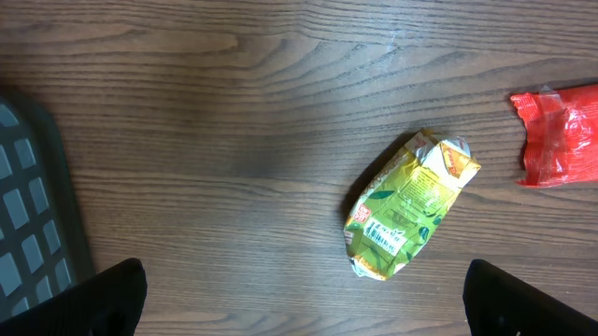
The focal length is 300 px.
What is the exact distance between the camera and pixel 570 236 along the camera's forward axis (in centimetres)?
30.7

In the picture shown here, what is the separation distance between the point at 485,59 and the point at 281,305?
312 millimetres

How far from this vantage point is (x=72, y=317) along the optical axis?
67 mm

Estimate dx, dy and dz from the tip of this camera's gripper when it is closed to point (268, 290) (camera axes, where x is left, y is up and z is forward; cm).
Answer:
(3.4, -9.8, 23.3)

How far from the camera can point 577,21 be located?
0.241 metres

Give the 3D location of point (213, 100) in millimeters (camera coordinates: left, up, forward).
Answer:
(75, 60, 262)

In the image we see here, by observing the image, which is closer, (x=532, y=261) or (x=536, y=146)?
(x=536, y=146)

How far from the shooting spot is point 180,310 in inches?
13.30

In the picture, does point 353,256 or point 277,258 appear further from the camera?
point 277,258

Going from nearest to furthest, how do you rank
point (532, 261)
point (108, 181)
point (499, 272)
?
1. point (499, 272)
2. point (108, 181)
3. point (532, 261)

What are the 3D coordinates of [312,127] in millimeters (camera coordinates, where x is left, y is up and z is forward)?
(-10, 37, 270)

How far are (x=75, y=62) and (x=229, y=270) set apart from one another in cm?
23.7

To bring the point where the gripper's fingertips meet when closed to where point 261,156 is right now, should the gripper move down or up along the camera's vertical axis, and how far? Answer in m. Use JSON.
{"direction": "up", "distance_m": 0.045}

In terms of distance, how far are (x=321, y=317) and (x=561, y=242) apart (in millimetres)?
263

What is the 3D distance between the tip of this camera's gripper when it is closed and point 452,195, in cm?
18.8

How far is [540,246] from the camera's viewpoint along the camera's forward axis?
0.311m

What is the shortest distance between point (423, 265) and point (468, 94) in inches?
6.95

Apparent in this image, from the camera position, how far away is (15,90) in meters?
0.259

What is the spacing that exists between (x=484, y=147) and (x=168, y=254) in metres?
0.326

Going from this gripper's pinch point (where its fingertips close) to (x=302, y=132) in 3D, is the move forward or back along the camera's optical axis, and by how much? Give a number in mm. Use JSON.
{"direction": "forward", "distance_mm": 176}

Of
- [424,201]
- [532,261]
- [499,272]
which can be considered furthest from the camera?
[532,261]

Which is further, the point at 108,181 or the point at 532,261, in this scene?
the point at 532,261

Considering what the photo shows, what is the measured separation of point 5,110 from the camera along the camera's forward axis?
22.4 centimetres

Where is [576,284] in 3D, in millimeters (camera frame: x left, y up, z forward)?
(-300, -125, 326)

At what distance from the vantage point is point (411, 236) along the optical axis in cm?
25.4

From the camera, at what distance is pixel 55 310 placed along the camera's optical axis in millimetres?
65

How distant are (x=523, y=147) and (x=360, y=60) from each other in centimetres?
17.2
